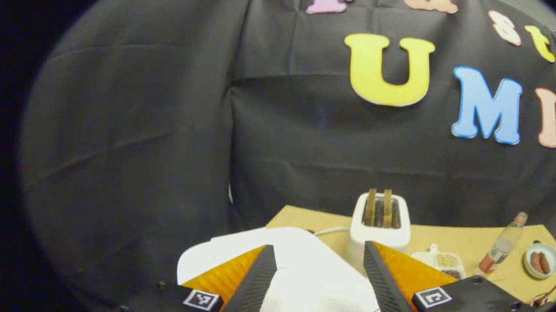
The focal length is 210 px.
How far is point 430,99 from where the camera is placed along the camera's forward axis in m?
0.479

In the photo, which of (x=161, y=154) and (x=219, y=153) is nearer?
(x=161, y=154)

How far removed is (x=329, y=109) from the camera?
0.654 metres

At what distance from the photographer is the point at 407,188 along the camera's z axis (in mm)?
588

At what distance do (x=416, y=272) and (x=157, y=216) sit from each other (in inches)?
29.91

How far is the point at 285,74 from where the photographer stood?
27.64 inches

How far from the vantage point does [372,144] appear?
2.014ft

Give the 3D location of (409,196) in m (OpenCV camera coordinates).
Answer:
(0.460, 0.167, 0.589)

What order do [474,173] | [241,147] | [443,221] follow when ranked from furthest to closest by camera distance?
1. [241,147]
2. [443,221]
3. [474,173]

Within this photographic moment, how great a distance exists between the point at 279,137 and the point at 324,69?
1.086 feet

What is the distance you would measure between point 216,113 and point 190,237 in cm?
56.5

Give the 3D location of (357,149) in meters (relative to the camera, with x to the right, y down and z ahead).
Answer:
(0.268, -0.026, 0.643)

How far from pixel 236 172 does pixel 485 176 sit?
1.047 meters

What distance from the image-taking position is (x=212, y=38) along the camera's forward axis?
25.61 inches

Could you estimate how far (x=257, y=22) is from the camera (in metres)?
0.693

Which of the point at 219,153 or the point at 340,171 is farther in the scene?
the point at 219,153

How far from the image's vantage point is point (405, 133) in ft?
1.806

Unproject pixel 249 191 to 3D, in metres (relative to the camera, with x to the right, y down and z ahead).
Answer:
(-0.136, 0.188, 0.922)

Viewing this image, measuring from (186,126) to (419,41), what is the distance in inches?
34.19

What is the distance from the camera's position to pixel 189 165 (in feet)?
2.281

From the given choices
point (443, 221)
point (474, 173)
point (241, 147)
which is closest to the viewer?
point (474, 173)

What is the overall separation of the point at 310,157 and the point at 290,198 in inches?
9.07
